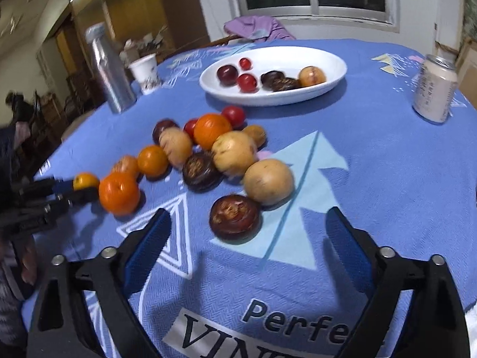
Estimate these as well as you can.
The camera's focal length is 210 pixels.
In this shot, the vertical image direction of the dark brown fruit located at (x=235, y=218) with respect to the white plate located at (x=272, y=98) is down.
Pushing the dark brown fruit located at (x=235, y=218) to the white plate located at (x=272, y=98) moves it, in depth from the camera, farther
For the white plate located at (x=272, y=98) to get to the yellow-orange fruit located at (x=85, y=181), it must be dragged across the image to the left.
